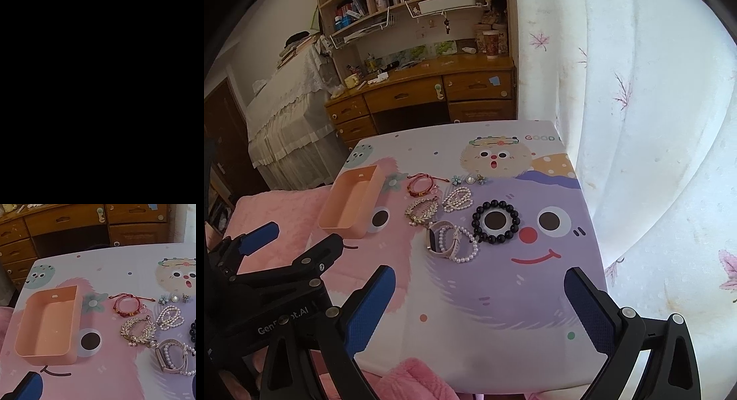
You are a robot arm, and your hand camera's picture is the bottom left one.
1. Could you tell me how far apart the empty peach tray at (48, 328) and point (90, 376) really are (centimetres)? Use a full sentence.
The real-world distance between the empty peach tray at (48, 328) and point (90, 376) is approximately 16.0 centimetres.
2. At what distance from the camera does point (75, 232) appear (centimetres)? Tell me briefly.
Point (75, 232) appears at a camera distance of 114.6 centimetres.
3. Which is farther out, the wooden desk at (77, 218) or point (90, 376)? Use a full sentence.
Of the wooden desk at (77, 218) and point (90, 376), the camera is farther from the wooden desk at (77, 218).
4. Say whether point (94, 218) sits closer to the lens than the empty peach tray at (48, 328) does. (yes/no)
no
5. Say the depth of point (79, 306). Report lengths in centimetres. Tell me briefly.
The range from the camera to point (79, 306) is 43.1 centimetres.
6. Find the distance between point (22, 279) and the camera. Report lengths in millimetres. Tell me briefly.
Point (22, 279) sits 1401 millimetres from the camera.
